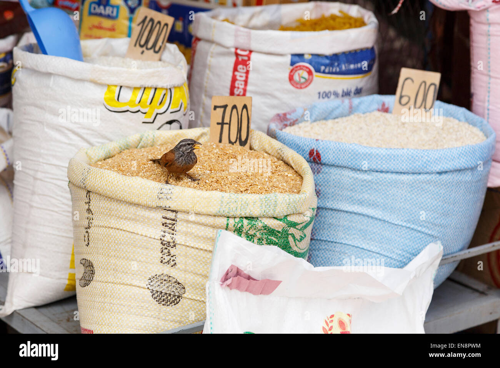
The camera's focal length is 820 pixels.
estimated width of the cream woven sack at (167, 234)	0.5m
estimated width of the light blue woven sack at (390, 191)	0.5m
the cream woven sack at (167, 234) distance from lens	1.5m
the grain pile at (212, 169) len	0.4m
